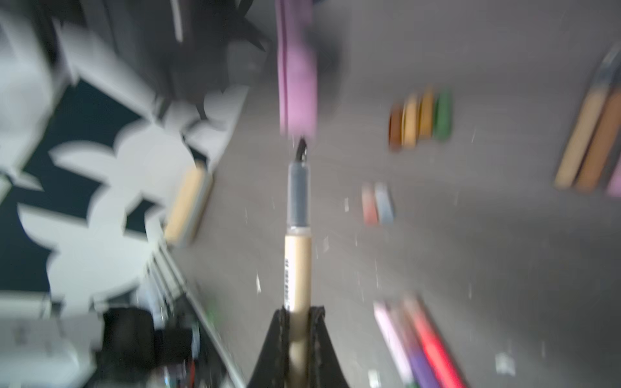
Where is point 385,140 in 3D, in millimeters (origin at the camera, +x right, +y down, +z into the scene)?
(121, -72, 300)

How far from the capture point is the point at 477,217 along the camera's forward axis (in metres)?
0.210

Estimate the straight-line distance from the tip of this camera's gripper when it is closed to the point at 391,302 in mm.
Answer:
176

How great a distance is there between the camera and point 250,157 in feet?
1.604

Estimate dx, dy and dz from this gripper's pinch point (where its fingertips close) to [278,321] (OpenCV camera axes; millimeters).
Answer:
(-6, -7, -15)

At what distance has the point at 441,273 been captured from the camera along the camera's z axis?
21.2 cm

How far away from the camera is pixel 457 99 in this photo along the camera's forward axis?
0.859 feet

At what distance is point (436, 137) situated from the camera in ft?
0.848

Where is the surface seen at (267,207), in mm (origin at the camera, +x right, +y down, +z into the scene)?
(-55, 20, 395)

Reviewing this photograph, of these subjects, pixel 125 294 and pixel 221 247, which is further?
pixel 125 294

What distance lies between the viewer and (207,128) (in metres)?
0.610

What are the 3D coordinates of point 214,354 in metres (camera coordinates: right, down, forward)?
(-0.128, 0.230, 0.336)

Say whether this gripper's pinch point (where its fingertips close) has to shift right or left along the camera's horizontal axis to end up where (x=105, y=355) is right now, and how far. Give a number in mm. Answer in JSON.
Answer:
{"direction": "left", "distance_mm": 230}

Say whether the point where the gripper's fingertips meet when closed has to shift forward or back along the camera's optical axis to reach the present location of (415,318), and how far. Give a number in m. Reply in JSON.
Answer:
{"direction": "forward", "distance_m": 0.109}

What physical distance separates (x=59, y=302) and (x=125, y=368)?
389mm

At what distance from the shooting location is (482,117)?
239mm

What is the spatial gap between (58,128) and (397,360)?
666mm

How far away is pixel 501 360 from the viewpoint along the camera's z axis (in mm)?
170

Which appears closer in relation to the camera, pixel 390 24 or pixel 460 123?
pixel 460 123

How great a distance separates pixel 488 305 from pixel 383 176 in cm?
15.6

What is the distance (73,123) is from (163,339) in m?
0.441

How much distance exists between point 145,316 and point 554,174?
50.0 centimetres

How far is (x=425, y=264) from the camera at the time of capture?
0.729 feet

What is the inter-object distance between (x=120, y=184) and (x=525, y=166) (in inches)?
27.73

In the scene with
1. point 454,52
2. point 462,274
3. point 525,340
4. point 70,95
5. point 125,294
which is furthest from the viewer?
point 125,294

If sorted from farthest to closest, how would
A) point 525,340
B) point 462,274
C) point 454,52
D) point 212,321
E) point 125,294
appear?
1. point 125,294
2. point 212,321
3. point 454,52
4. point 462,274
5. point 525,340

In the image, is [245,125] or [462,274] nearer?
[462,274]
